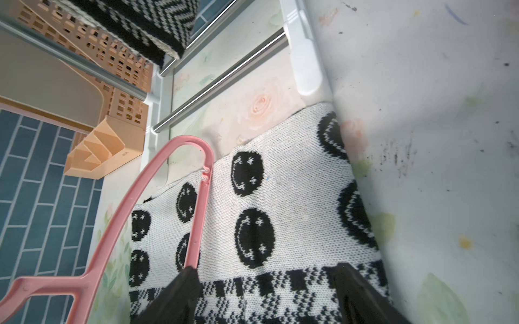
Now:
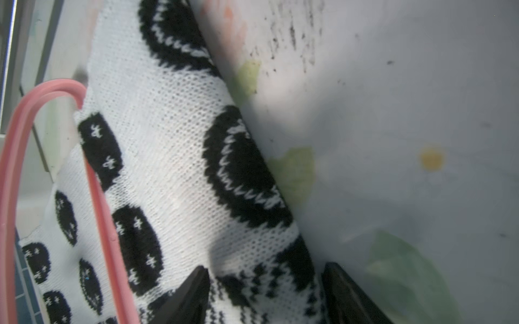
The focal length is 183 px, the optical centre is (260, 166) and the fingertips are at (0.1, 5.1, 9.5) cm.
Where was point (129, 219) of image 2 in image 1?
[255, 217]
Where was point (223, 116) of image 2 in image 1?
[352, 184]
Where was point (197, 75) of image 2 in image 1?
[342, 161]
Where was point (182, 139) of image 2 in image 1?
[327, 188]
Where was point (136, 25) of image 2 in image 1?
[315, 129]
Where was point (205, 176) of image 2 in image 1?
[336, 210]
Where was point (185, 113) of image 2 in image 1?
[332, 176]
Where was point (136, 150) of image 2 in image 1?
[279, 180]
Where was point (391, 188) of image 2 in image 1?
[440, 251]
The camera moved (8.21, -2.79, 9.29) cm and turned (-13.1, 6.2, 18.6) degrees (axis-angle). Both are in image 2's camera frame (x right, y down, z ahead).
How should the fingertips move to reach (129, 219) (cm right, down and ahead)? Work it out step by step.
In image 1: (255, 217)
Lens distortion: small
With the camera's turn undone = (255, 217) rotated by (13.1, -6.2, -18.6) degrees = (245, 177)
Shift in x = 245 - 129 = 116 px
Pixels from centre = 245 - 260 = -15 px
Depth = (focal length * move right - pixels from centre * move ahead) / shift = (183 * 8.21 - (-15) * 9.29) / 116 = (1502.43 - (-139.35)) / 116 = 1641.78 / 116 = 14.2 cm
Right of the camera ≈ -10.3 cm
Down from the camera ≈ 3.8 cm
From the fingertips = (right, down, depth) - fingertips = (-10.3, 3.8, 14.2) - (0.1, 5.1, 9.5) = (-10.4, -1.3, 4.7) cm
Between the fingers? no
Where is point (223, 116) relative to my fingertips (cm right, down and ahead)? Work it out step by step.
In image 1: (352, 184)
Lens distortion: small
With the camera's turn undone = (352, 184) rotated by (13.1, -6.2, -18.6) degrees = (324, 116)
Shift in x = 324 - 223 = 101 px
Pixels from centre = 324 - 260 = 64 px
Depth = (focal length * move right - pixels from centre * move ahead) / shift = (183 * 8.21 - 64 * 9.29) / 101 = (1502.43 - 594.56) / 101 = 907.87 / 101 = 9.0 cm
Right of the camera ≈ -1.9 cm
Down from the camera ≈ -2.3 cm
From the fingertips = (right, down, depth) - fingertips = (-1.9, -2.3, 9.0) - (0.1, 5.1, 9.5) = (-2.0, -7.4, -0.5) cm
Between the fingers? no
